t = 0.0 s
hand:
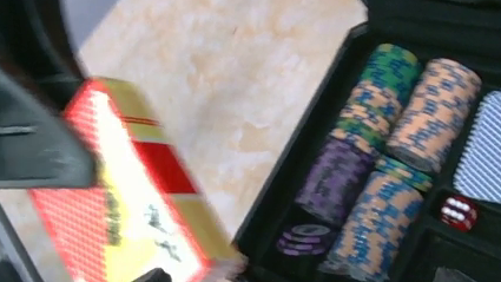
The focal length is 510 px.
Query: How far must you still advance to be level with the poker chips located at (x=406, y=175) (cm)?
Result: The poker chips located at (x=406, y=175) lies ahead of the gripper tips, along the gripper axis, by 14.5 cm.
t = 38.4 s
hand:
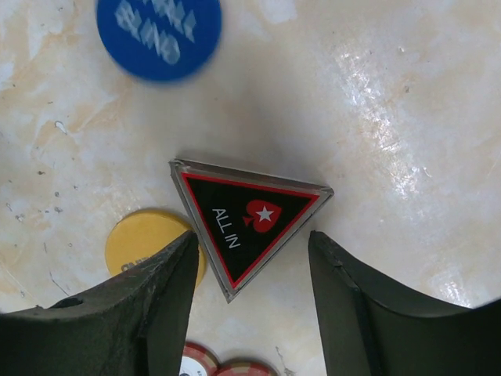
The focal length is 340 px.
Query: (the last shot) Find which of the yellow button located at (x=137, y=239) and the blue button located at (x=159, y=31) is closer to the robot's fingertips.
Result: The fingertips lie closer to one of the yellow button located at (x=137, y=239) and the blue button located at (x=159, y=31): the yellow button.
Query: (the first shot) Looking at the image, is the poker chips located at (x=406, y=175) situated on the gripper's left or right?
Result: To reach the poker chips located at (x=406, y=175), the hand has to go right.
